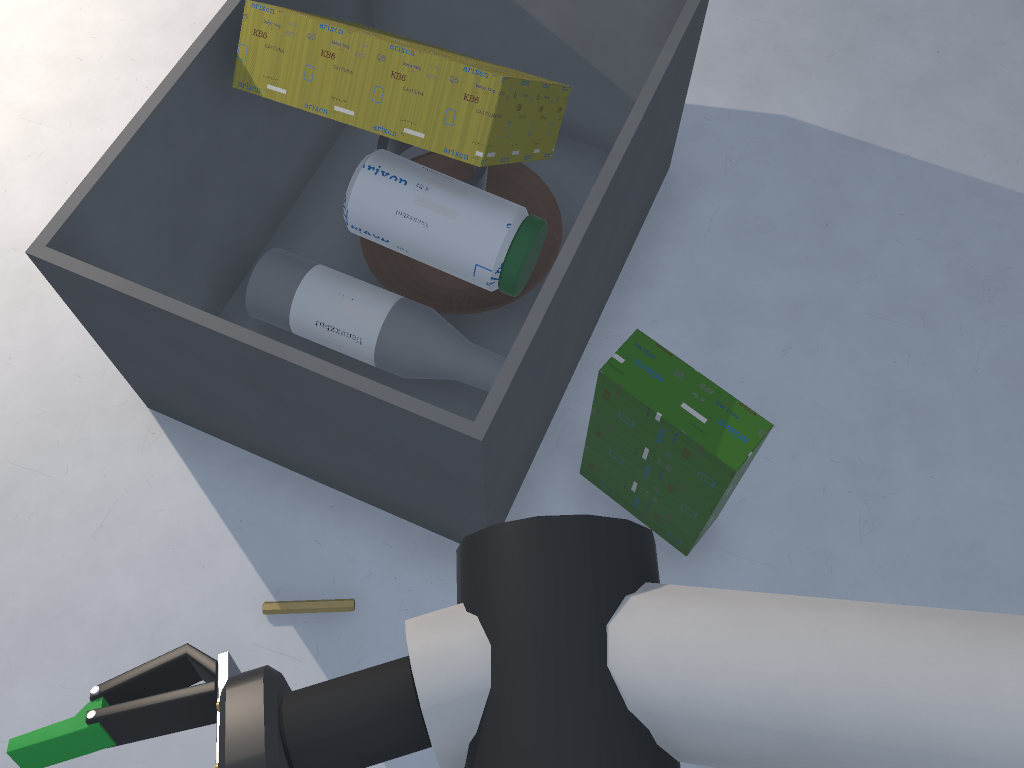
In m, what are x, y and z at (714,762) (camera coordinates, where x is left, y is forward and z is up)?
(-0.090, 0.426, -0.168)

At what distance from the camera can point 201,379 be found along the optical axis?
64.3cm

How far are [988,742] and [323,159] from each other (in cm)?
70.9

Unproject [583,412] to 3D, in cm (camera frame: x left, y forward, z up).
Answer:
(-5.7, 77.1, -2.3)

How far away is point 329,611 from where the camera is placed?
694 mm

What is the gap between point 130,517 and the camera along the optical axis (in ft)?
2.395

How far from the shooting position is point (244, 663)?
0.683 m

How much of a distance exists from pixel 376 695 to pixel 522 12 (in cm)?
56.3

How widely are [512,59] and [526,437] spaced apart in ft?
1.178

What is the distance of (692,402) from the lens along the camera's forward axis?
1.903 ft

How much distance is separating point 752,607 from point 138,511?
1.628ft

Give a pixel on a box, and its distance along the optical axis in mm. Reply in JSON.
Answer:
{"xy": [667, 441], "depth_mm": 596}

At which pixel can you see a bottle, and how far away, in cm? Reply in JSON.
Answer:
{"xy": [364, 321], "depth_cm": 73.8}

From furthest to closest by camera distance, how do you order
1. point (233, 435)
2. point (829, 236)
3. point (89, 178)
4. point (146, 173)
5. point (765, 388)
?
point (829, 236) → point (765, 388) → point (233, 435) → point (146, 173) → point (89, 178)

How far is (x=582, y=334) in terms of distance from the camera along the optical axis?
74.7cm

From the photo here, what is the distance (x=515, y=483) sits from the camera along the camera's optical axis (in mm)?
708

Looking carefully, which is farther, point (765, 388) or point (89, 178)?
point (765, 388)

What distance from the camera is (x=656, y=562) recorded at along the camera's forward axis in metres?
0.486
